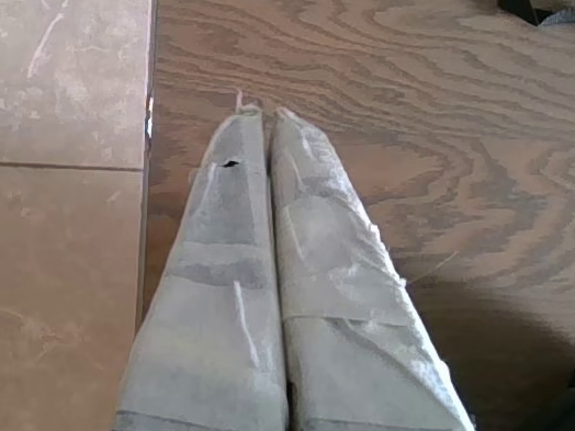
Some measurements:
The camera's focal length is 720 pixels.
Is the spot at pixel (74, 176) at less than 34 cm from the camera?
Nope
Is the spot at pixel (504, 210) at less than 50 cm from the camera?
Nope
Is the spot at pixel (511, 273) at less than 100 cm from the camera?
Yep
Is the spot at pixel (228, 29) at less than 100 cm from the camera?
Yep
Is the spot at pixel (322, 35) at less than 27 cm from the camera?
Nope
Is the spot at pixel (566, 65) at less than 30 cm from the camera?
Nope
